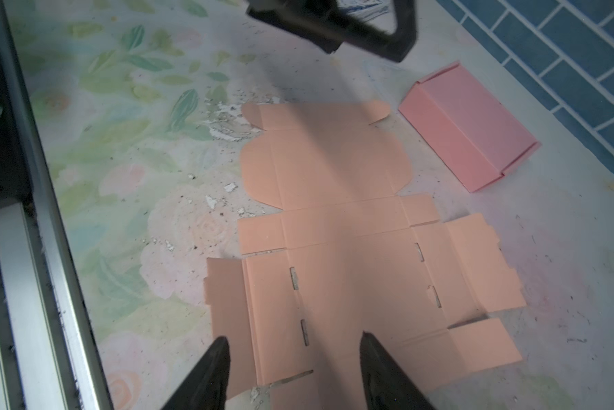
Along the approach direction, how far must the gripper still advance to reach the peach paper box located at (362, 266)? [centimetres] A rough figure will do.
Estimated 13 cm.
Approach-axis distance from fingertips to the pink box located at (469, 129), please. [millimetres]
240 mm forward.
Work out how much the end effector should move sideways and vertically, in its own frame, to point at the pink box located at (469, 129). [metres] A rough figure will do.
Move the gripper 0.23 m right and 0.05 m up.
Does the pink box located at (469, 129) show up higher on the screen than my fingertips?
Yes.
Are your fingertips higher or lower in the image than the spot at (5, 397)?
In the image, the fingertips appear higher than the spot at (5, 397).
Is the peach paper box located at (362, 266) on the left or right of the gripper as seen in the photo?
Right.
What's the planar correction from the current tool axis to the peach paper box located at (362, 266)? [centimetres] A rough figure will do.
Shift 8 cm right and 7 cm down.
